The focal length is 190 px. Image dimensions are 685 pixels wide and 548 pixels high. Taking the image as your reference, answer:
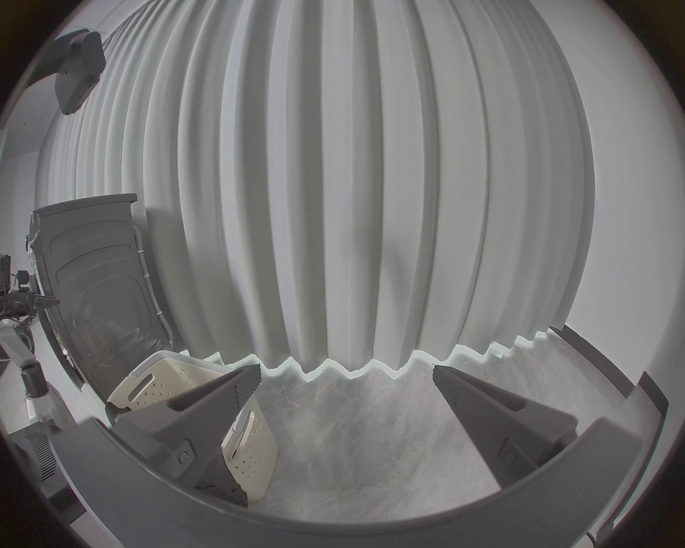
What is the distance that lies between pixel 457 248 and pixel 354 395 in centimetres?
69.2

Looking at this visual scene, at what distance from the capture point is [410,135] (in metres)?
0.471

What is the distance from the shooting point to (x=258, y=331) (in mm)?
690

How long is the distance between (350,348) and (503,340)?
82.2 centimetres

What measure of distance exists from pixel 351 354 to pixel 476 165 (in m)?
0.848

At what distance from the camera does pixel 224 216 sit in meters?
0.616

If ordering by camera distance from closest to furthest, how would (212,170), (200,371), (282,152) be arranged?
(200,371) → (282,152) → (212,170)

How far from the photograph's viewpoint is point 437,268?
0.675 meters

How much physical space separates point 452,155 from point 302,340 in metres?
0.877

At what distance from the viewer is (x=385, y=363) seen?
0.769 metres

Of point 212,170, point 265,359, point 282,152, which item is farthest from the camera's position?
point 265,359

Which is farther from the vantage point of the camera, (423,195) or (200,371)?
(423,195)

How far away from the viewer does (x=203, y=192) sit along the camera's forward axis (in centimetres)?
54.9

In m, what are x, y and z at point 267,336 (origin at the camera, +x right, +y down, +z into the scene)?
(-0.307, 0.254, 0.708)

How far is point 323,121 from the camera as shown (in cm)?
50.6

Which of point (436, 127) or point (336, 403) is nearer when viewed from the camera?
point (436, 127)

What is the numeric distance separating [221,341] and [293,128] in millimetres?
881

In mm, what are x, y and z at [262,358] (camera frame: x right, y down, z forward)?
(-363, 382, 755)

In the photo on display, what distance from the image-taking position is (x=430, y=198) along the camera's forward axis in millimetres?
549

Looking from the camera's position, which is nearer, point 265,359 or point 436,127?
point 436,127

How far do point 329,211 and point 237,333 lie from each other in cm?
66.7

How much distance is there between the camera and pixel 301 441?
0.477m

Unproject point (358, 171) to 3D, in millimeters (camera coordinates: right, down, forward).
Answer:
(46, -306, 511)
